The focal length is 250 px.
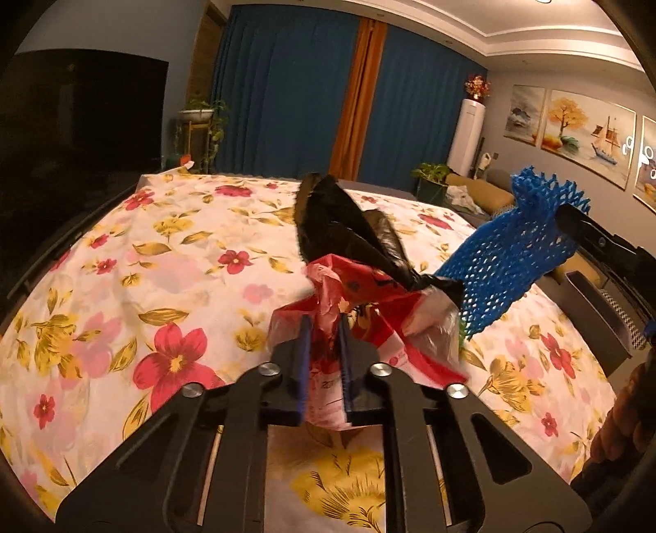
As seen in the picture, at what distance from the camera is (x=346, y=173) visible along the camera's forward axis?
2971mm

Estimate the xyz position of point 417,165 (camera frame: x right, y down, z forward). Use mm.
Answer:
(1217, -1260, 2961)

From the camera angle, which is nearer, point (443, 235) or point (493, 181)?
point (443, 235)

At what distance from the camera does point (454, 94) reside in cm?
241.5

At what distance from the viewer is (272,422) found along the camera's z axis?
6.3cm

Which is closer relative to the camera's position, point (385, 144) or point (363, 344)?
point (363, 344)

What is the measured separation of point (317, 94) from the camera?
2.42 metres

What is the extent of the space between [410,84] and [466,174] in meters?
1.36

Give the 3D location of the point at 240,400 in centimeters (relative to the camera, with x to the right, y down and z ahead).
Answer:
(-2.4, 4.0, 6.1)

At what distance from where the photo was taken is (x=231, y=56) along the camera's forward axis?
200.6 cm

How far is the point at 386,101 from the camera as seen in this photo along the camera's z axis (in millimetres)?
2511

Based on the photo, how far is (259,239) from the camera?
0.980 ft

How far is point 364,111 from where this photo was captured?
8.432 ft

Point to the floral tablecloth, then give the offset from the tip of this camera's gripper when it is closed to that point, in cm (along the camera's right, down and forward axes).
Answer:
[163, 271], offset (-16.3, -2.5, 8.3)

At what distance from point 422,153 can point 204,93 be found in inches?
108.78

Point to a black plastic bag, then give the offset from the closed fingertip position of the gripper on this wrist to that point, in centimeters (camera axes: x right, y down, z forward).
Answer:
[343, 230], offset (1.1, -5.3, 1.9)

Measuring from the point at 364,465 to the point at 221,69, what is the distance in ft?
10.82

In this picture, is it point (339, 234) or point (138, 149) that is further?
point (138, 149)

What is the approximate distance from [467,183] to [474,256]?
2788 millimetres
